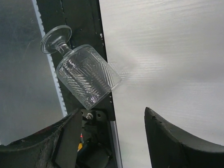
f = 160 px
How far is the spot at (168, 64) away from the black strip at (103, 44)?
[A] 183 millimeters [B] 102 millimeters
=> [B]
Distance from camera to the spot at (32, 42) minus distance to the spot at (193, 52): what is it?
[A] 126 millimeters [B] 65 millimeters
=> [A]
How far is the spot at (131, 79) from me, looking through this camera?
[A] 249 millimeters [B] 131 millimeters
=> [A]
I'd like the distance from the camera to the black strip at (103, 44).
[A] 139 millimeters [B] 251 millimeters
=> [B]
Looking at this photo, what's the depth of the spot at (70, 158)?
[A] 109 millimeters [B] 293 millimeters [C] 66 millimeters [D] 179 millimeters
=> [A]
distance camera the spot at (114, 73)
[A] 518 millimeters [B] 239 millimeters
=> [B]
